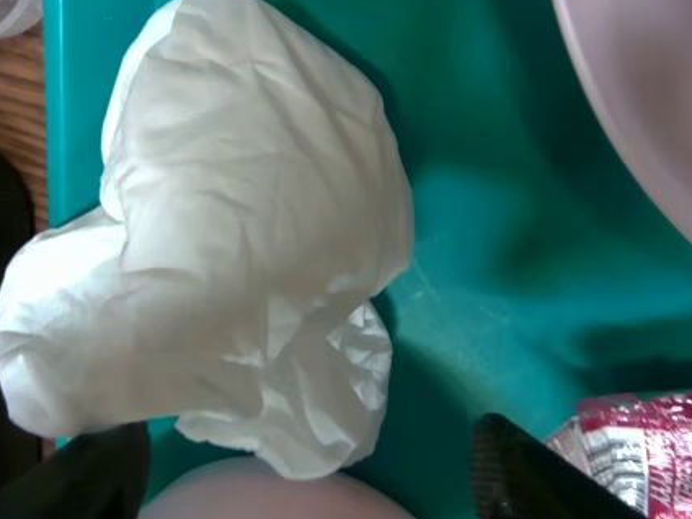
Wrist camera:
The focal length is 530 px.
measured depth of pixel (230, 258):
8.0 cm
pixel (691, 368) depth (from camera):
11.9 cm
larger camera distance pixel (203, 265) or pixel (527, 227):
pixel (527, 227)
